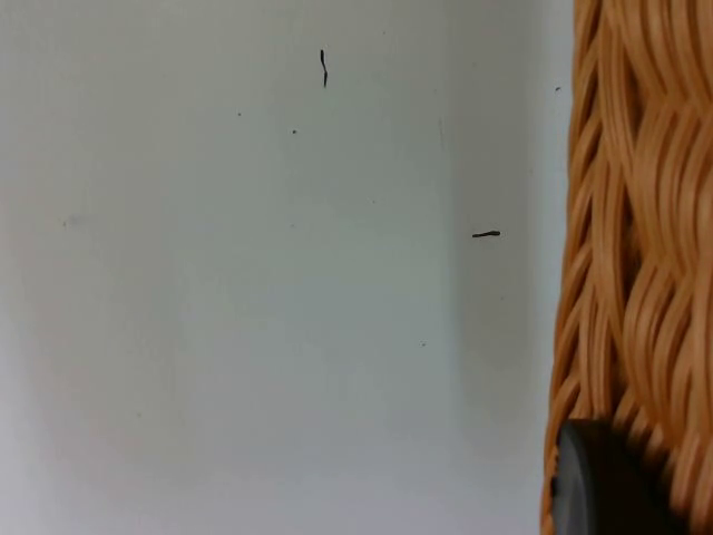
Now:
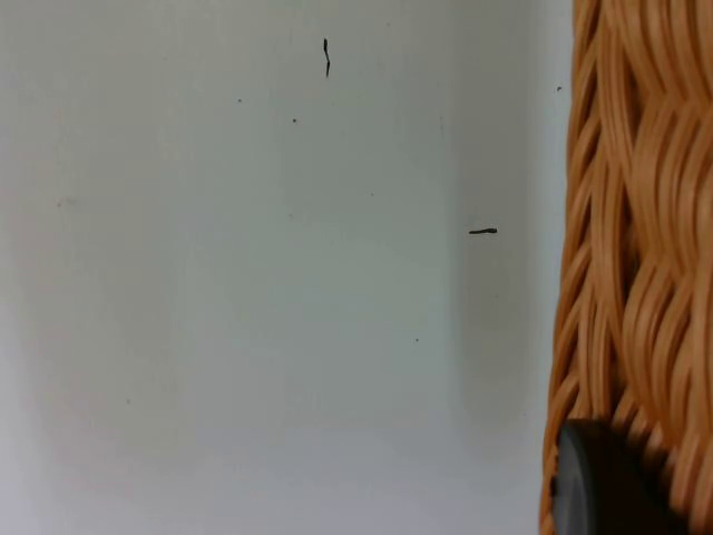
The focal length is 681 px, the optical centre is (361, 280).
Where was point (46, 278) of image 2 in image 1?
[50, 292]
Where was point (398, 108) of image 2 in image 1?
[396, 116]
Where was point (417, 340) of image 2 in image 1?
[421, 346]
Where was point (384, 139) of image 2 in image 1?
[383, 147]
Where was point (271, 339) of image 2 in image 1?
[275, 348]
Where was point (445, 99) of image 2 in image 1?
[443, 105]
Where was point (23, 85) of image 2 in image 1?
[24, 103]
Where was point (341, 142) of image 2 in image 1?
[340, 150]
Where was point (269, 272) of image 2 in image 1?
[271, 282]
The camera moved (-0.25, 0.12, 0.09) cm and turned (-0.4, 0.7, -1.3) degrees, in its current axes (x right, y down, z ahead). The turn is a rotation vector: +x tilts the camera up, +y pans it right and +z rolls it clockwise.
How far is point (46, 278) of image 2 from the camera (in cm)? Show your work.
In image 1: (50, 292)
Lens distortion: small
Without the rotation = (50, 292) rotated by (0.4, -0.7, 1.3) degrees = (40, 280)
Parallax in x = 40 - 46 = -6 px, too small to triangulate
Estimated depth: about 23.9 cm
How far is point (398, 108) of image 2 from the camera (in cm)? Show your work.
In image 1: (396, 116)
Lens distortion: small
Without the rotation = (396, 116) rotated by (0.4, -0.7, 1.3) degrees = (391, 112)
Parallax in x = 391 - 398 = -7 px, too small to triangulate
Estimated depth: about 27.4 cm
